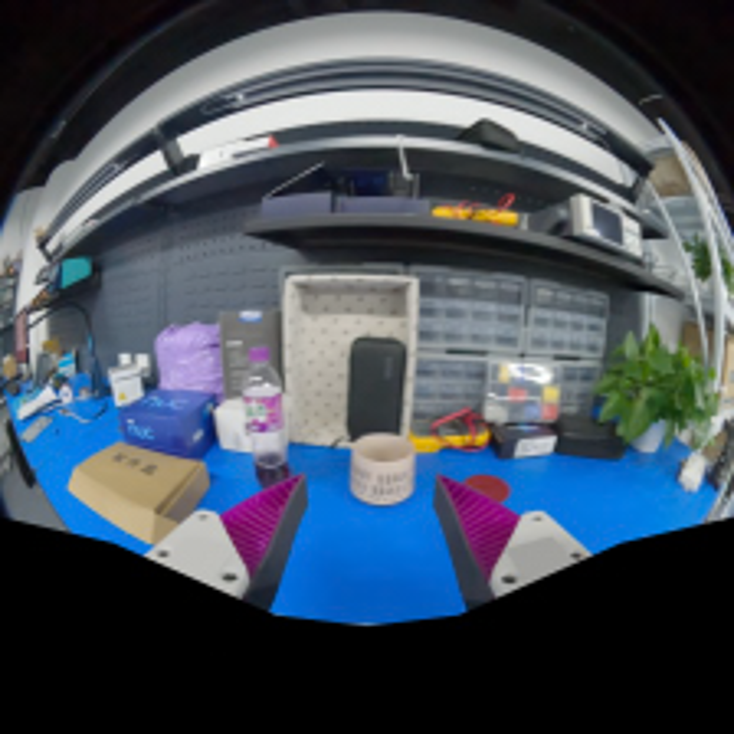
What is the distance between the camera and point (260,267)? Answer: 784 mm
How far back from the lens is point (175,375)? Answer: 597 mm
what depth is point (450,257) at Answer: 725 mm
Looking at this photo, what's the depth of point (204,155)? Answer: 530 mm
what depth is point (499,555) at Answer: 75 mm
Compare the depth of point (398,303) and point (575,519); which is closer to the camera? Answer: Point (575,519)
